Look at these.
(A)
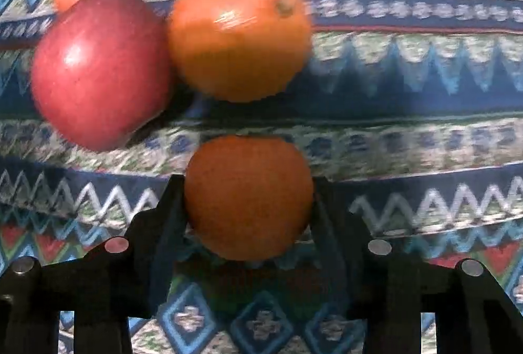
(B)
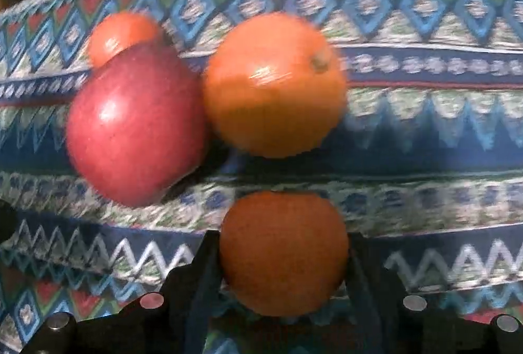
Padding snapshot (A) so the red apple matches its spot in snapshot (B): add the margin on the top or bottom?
top
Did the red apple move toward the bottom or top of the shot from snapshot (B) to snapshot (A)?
top
